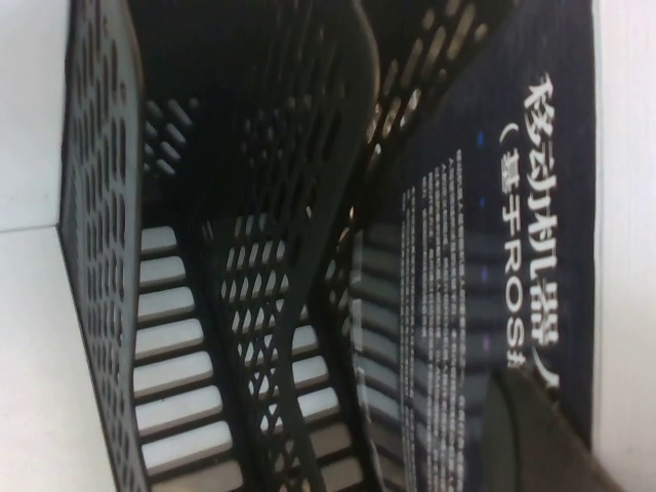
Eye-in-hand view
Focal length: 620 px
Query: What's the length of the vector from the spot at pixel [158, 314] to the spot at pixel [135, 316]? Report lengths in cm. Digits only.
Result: 16.7
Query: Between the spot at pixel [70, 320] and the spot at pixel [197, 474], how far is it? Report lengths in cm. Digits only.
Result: 15.1
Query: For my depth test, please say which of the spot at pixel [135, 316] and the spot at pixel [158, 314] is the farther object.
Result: spot at pixel [158, 314]
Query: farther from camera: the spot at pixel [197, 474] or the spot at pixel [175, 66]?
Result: spot at pixel [197, 474]
